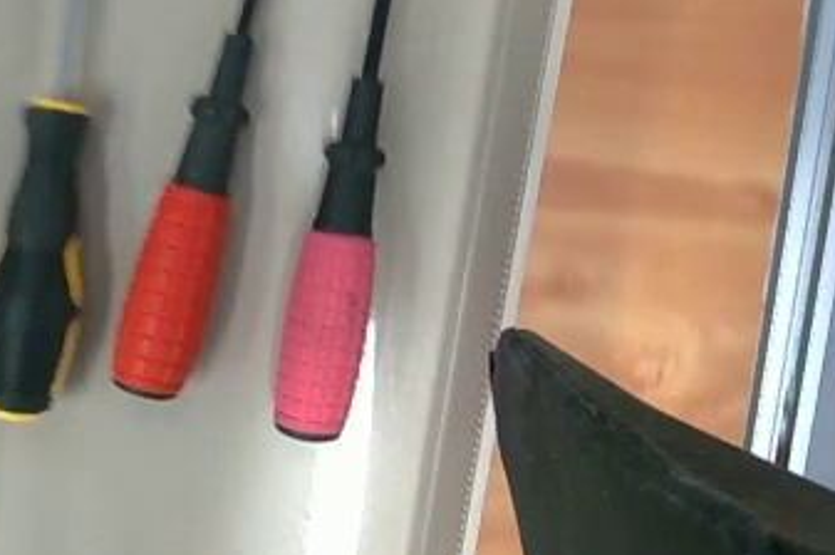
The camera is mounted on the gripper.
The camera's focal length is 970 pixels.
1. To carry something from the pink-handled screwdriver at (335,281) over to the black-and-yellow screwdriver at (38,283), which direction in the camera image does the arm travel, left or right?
Left.
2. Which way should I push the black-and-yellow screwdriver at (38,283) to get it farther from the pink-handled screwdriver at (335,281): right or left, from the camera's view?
Left.
